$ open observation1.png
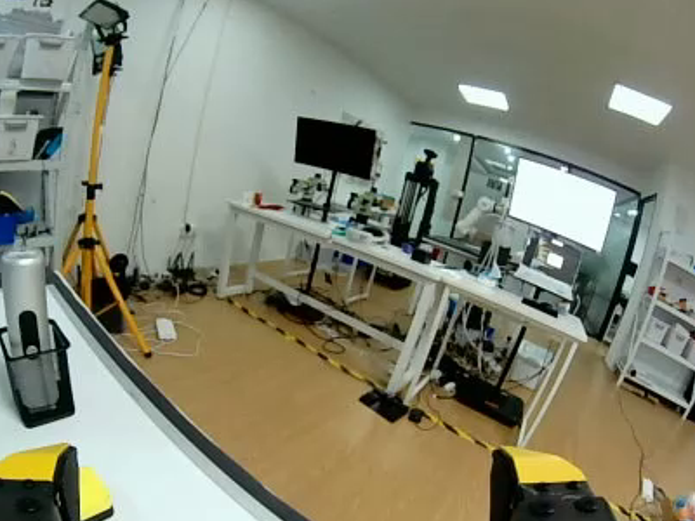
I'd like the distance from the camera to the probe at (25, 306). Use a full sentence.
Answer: Relative to the camera, the probe at (25, 306) sits at a depth of 0.26 metres.
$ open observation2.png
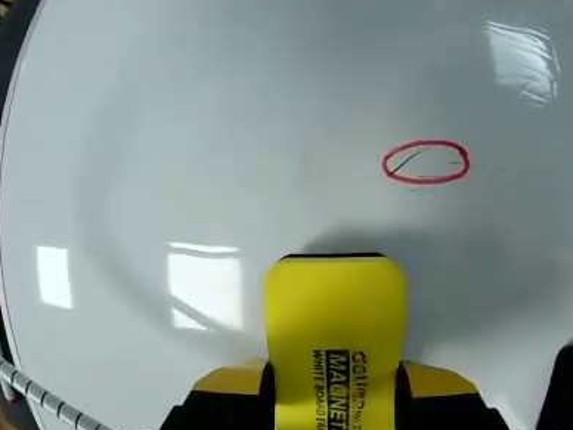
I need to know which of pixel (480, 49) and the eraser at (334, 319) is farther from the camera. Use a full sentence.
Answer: Out of pixel (480, 49) and the eraser at (334, 319), the one further from the camera is pixel (480, 49).
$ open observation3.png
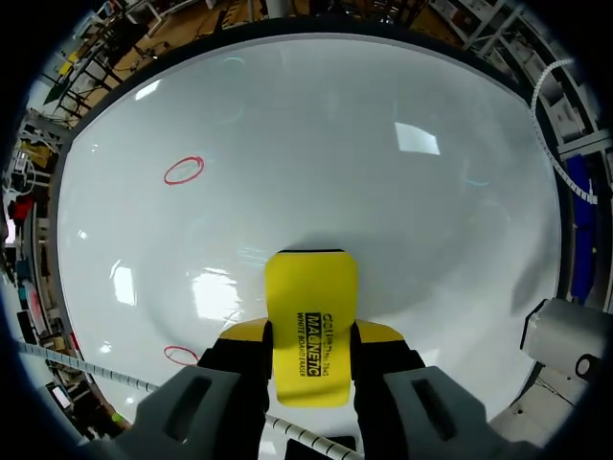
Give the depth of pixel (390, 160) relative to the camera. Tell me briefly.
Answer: The depth of pixel (390, 160) is 0.13 metres.
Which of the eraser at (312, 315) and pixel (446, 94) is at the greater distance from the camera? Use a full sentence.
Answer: Given the eraser at (312, 315) and pixel (446, 94), the farther one from the lens is pixel (446, 94).
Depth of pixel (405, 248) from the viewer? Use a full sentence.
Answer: Seen from the camera, pixel (405, 248) lies at a depth of 0.13 metres.
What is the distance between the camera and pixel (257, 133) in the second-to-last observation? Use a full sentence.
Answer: The depth at pixel (257, 133) in the second-to-last observation is 0.15 metres.
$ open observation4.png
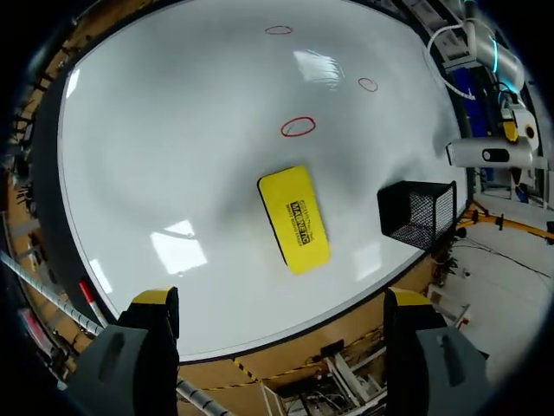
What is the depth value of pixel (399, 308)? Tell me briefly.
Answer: Pixel (399, 308) appears at a camera distance of 0.06 metres.
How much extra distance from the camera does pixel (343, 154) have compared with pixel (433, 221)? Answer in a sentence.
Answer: The distance from the camera to pixel (343, 154) minus the distance to pixel (433, 221) comes out to 0.06 metres.
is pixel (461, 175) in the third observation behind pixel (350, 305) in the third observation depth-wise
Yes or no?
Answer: yes
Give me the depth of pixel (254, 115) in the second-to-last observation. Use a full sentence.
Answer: Seen from the camera, pixel (254, 115) in the second-to-last observation lies at a depth of 0.13 metres.
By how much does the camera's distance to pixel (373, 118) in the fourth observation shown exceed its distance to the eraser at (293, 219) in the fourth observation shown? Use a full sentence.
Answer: Depth-wise, pixel (373, 118) in the fourth observation shown exceeds the eraser at (293, 219) in the fourth observation shown by 0.04 metres.
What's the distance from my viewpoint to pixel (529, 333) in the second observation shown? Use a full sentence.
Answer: Relative to the camera, pixel (529, 333) in the second observation shown sits at a depth of 0.12 metres.
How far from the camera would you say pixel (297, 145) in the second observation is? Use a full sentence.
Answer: Measured from the camera, pixel (297, 145) in the second observation is 0.15 metres away.
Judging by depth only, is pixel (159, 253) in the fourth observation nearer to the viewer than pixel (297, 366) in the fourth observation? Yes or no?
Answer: yes
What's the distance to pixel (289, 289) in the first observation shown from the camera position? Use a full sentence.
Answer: In camera coordinates, pixel (289, 289) in the first observation shown has a depth of 2.64 metres.
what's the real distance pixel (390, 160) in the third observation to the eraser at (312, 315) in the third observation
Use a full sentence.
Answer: Pixel (390, 160) in the third observation and the eraser at (312, 315) in the third observation sit about 0.11 metres from each other.
